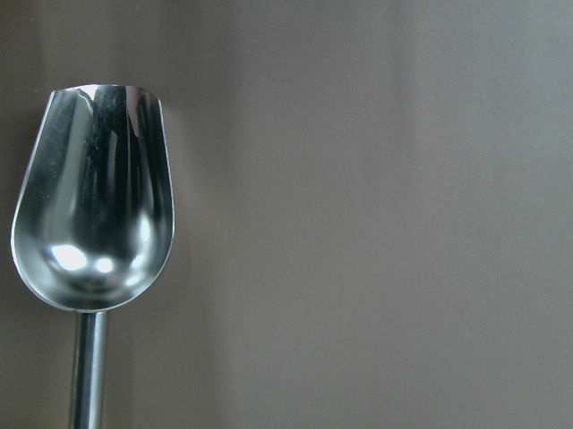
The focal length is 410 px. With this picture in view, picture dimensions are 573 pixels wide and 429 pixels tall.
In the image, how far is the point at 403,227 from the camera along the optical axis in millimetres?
301

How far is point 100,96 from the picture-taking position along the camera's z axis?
0.274m

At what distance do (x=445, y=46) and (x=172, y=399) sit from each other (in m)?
0.323

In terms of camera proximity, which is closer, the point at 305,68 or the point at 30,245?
the point at 30,245

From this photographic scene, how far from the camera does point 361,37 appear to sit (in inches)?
11.38

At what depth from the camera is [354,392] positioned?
31.1 centimetres

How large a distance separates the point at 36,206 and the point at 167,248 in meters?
0.086

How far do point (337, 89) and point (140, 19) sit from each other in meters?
0.144

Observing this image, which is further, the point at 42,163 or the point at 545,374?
the point at 545,374

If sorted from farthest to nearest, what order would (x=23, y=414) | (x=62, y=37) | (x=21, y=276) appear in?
(x=23, y=414), (x=62, y=37), (x=21, y=276)

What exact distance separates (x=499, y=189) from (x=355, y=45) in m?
0.147

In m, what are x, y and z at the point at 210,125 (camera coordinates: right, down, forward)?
(-0.054, -0.062, 0.291)

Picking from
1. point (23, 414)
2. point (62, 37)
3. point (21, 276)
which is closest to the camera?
point (21, 276)

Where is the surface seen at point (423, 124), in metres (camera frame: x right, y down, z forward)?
(0.097, -0.063, 0.295)

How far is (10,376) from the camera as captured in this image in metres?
0.301

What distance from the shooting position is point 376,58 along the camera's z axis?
11.43 inches

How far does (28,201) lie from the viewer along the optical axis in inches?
10.09

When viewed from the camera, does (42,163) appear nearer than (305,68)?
Yes

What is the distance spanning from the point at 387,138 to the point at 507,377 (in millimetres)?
203

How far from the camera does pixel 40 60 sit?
0.928 feet

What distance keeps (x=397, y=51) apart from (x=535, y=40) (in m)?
0.100

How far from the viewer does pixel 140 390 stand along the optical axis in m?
0.305

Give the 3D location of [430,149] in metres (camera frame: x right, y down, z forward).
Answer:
(0.102, -0.046, 0.297)
